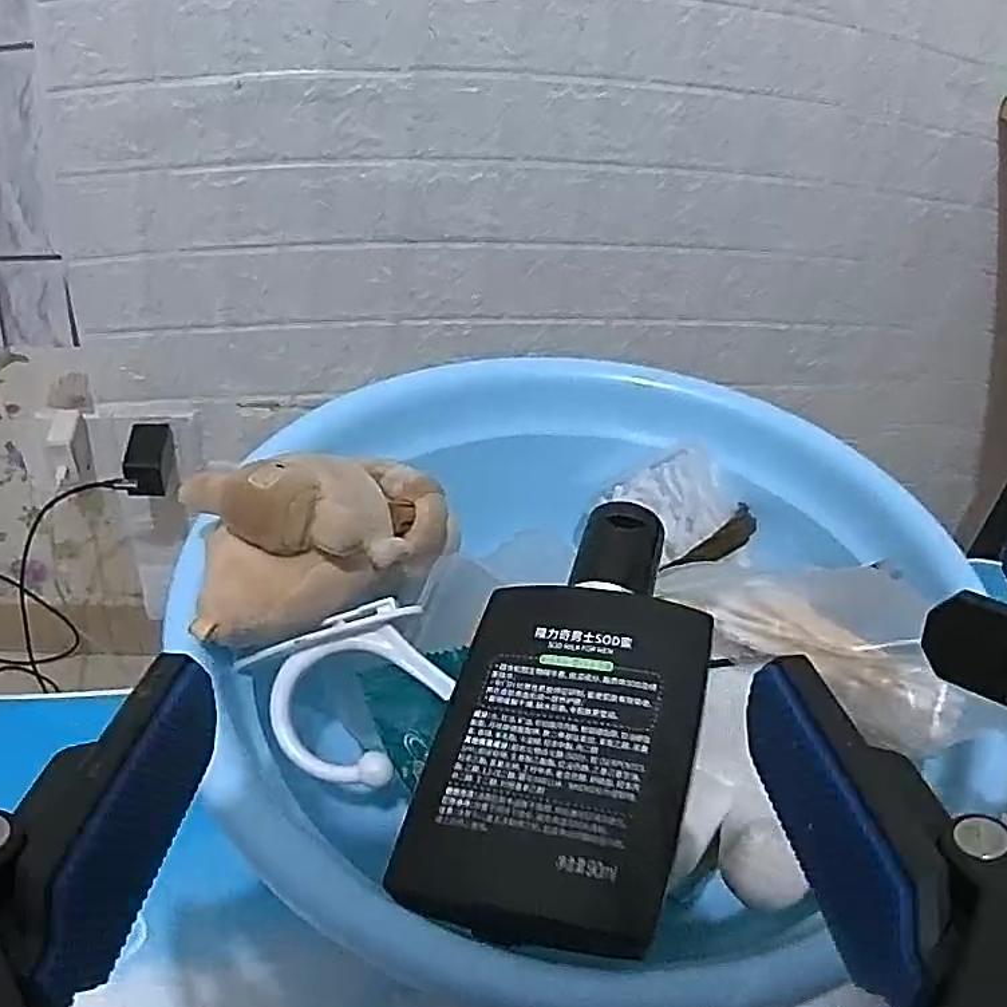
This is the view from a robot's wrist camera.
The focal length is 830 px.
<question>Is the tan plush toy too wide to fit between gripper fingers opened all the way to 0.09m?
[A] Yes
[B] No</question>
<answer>B</answer>
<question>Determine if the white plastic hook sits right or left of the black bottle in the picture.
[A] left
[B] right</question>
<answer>A</answer>
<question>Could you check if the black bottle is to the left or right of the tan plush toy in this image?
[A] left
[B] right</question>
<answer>B</answer>
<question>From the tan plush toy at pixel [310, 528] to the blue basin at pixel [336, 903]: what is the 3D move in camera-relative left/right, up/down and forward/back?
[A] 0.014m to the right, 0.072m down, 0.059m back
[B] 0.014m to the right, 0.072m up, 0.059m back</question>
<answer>A</answer>
